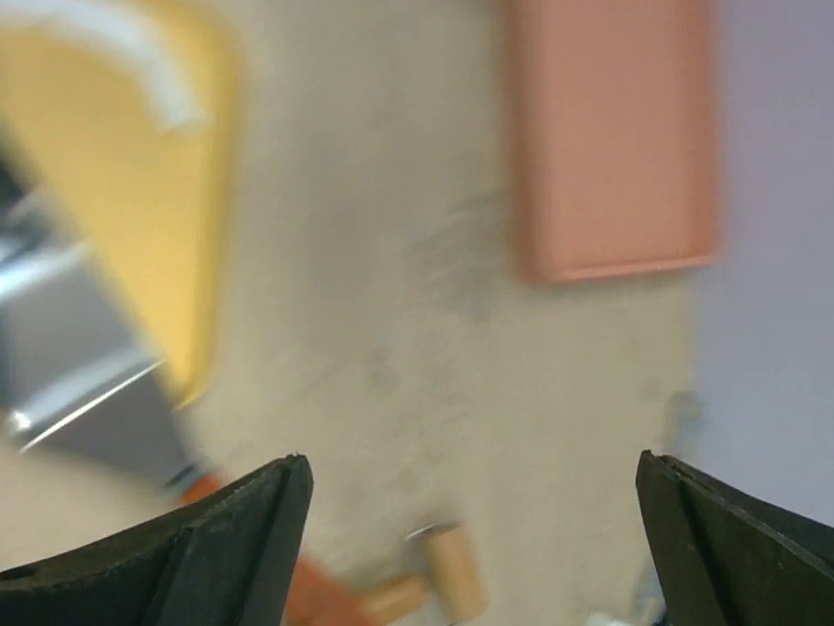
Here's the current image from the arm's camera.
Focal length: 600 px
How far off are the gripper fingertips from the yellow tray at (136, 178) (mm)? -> 260mm
